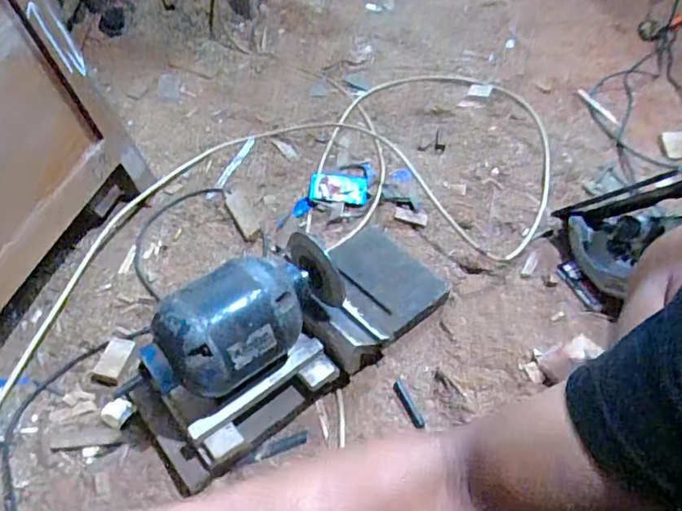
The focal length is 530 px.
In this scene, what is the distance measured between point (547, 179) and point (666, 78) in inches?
25.16

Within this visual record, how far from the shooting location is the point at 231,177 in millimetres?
1105

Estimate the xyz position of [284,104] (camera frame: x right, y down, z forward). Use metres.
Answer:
(-0.135, -0.360, 1.269)

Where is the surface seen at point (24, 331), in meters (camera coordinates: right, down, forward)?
(-0.512, 0.122, 0.844)

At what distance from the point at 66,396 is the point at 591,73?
4.789ft

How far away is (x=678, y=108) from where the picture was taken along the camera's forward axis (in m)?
1.353

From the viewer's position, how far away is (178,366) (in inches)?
24.49

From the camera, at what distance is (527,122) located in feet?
4.181

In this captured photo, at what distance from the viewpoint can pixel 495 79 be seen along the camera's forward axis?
4.629 ft

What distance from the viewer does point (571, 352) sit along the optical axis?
849 millimetres

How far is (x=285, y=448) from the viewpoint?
74.2cm

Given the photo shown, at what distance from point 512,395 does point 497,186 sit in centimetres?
47.7

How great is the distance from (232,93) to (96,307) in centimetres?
68.0

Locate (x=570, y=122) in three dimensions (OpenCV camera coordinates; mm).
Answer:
(550, -321, 1297)

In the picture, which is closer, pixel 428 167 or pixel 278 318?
pixel 278 318

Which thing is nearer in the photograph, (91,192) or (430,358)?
(430,358)

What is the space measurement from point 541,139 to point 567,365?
60.4 cm

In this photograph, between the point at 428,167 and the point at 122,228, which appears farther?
the point at 428,167

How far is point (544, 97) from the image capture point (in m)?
1.344

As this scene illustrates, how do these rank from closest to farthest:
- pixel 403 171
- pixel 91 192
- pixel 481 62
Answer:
pixel 91 192 < pixel 403 171 < pixel 481 62

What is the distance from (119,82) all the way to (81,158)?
50.9 cm

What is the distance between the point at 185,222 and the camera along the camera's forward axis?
101.0 centimetres

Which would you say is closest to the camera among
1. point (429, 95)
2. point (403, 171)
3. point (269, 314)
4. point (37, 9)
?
point (269, 314)
